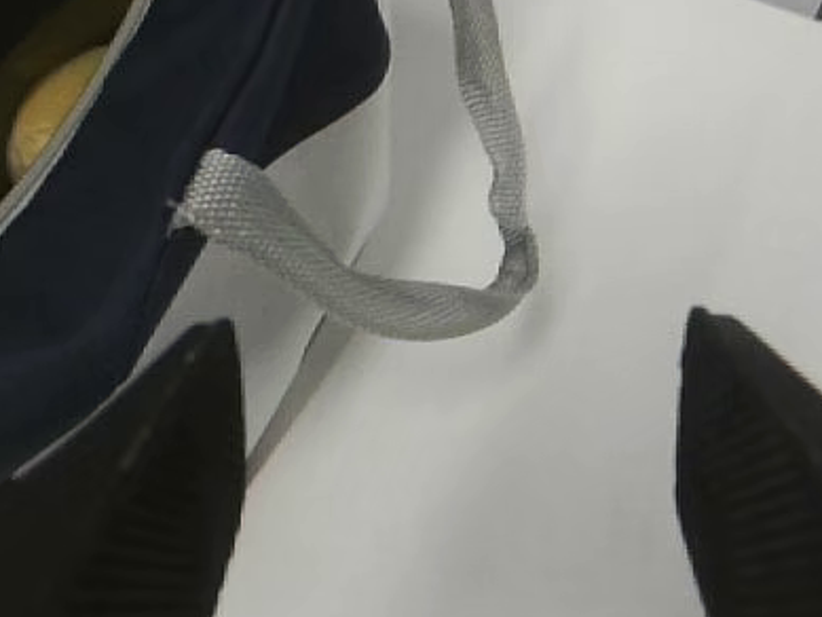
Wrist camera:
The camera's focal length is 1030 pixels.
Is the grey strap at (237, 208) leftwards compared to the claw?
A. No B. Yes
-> B. Yes
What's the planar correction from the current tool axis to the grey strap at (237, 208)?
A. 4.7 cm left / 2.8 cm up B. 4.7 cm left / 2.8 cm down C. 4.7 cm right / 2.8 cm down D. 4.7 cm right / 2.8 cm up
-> B. 4.7 cm left / 2.8 cm down
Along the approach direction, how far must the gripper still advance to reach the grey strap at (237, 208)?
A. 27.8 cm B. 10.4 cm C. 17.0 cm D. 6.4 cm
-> B. 10.4 cm
